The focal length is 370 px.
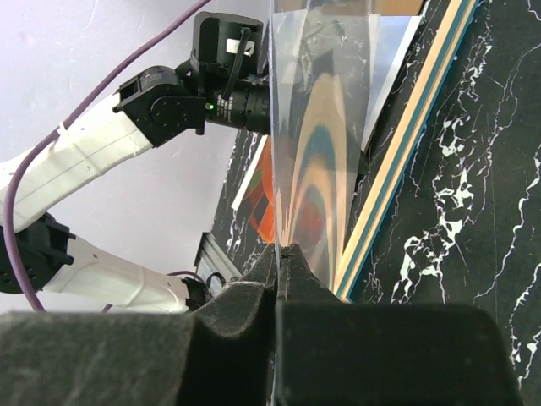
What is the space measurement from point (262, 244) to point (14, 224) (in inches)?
14.91

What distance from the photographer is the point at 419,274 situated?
37.8cm

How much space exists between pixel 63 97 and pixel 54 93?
0.016m

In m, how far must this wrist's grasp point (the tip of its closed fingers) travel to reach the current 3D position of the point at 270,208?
0.524

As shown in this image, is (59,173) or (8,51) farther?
(8,51)

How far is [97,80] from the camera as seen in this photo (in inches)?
29.10

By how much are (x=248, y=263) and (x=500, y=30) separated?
54.1 cm

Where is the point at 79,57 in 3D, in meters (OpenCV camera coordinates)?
(-0.357, -0.273, 0.716)

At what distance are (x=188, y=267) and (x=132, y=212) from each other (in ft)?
0.671

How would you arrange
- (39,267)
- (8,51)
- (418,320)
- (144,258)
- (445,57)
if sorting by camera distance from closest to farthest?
(418,320)
(445,57)
(39,267)
(8,51)
(144,258)

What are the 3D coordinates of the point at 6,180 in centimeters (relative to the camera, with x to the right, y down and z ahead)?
(-26.9, -2.3, 39.5)

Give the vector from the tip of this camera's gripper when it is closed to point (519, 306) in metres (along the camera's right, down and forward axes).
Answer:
(0.204, 0.068, 0.139)

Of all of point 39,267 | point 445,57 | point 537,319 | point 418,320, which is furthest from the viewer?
point 39,267

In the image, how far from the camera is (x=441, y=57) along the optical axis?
382 mm

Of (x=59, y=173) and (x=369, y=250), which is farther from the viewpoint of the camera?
(x=369, y=250)

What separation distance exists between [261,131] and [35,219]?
26.6 centimetres

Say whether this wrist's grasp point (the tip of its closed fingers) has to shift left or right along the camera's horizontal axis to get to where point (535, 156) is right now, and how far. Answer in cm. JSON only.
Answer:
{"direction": "right", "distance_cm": 22.4}

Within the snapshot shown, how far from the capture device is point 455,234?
13.80 inches

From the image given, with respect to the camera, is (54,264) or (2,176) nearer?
(2,176)

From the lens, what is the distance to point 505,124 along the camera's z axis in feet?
1.062

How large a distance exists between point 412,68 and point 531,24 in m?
0.135

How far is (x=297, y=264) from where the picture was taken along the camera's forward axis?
0.371 feet

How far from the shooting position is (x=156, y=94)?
0.383m

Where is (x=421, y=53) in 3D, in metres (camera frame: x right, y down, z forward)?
(0.181, -0.179, 0.426)

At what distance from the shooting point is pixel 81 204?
792mm

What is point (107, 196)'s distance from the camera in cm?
81.0

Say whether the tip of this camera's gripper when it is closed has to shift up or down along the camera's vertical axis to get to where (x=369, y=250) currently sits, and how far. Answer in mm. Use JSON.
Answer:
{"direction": "down", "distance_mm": 40}
